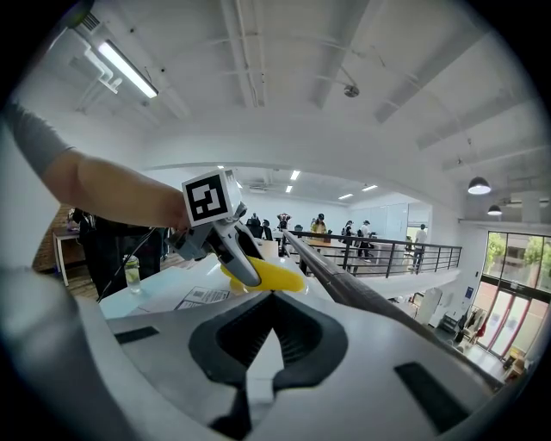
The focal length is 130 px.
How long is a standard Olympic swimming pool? A standard Olympic swimming pool is 50 metres long.
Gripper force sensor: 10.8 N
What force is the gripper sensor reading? 10.8 N
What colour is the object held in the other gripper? Yellow.
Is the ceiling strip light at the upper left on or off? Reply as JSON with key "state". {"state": "on"}
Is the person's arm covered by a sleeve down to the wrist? No, the forearm is bare.
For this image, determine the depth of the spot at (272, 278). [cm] About 22 cm.
